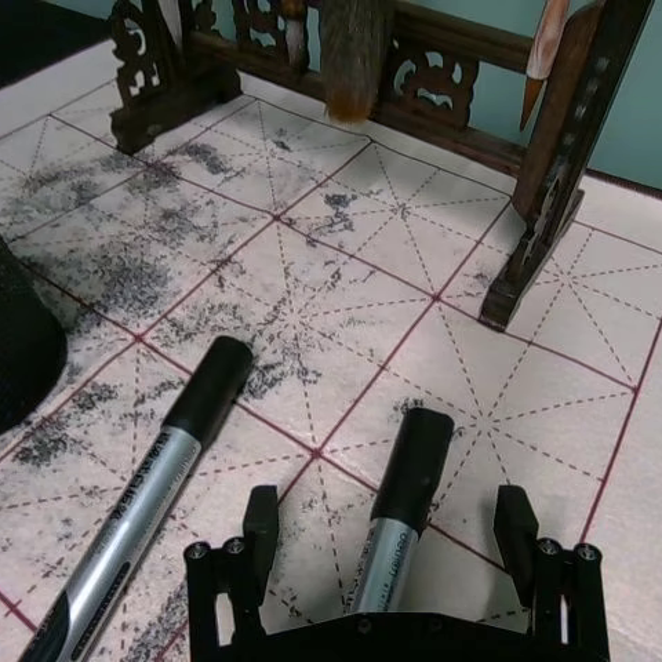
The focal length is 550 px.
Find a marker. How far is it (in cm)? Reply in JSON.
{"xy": [72, 624], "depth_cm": 16.1}
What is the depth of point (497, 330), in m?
0.256
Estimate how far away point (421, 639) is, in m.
0.103
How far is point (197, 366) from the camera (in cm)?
22.5
